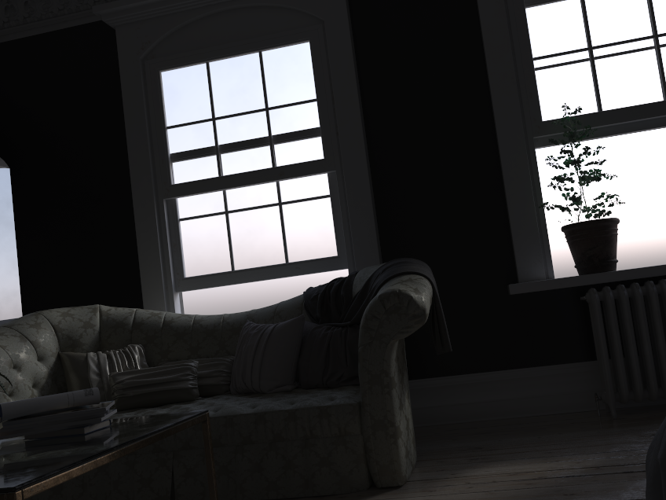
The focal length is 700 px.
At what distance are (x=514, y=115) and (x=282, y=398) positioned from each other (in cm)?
255

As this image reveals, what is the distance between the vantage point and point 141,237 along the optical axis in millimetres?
5350

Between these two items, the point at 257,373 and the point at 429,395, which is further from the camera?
the point at 429,395

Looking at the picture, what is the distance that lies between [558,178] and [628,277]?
77cm

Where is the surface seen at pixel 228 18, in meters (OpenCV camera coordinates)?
(-0.80, -1.77, 5.37)

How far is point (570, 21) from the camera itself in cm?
483

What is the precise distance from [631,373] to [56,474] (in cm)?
376

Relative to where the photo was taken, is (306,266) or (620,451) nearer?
(620,451)

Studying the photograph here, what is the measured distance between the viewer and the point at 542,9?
488 centimetres

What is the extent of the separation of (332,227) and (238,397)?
162 centimetres

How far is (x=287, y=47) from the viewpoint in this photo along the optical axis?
17.3 ft

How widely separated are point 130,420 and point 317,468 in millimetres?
1144

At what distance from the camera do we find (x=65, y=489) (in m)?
3.68

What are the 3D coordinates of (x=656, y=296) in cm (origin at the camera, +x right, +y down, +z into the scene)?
(202, 29, 431)

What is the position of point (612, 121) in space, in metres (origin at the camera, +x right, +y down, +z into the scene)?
(1.90, -0.87, 4.70)

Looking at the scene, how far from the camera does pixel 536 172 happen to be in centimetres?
479

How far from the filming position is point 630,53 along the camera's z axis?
15.5ft

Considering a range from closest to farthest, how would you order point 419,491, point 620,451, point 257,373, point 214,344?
point 419,491 → point 620,451 → point 257,373 → point 214,344

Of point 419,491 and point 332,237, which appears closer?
point 419,491

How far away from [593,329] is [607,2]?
2.24 m

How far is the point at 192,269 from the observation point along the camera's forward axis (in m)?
5.36

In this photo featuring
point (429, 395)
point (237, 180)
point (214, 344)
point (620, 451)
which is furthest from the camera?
point (237, 180)

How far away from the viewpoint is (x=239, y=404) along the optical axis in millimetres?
3777
